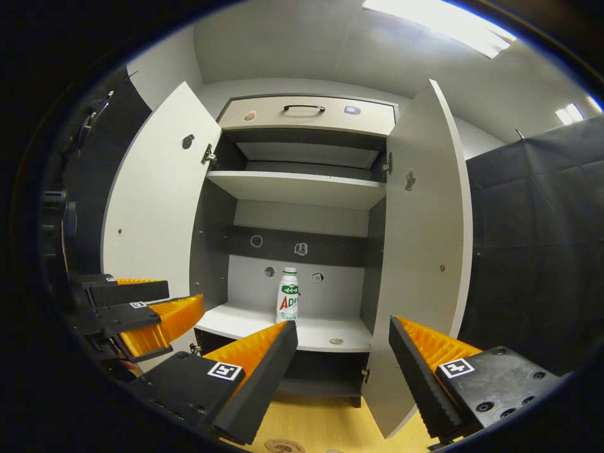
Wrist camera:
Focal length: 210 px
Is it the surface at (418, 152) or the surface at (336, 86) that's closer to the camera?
The surface at (418, 152).

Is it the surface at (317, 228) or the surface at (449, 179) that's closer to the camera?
The surface at (449, 179).

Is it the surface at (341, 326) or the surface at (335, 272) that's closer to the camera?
The surface at (341, 326).

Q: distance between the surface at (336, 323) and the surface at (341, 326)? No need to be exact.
About 0.03 meters.

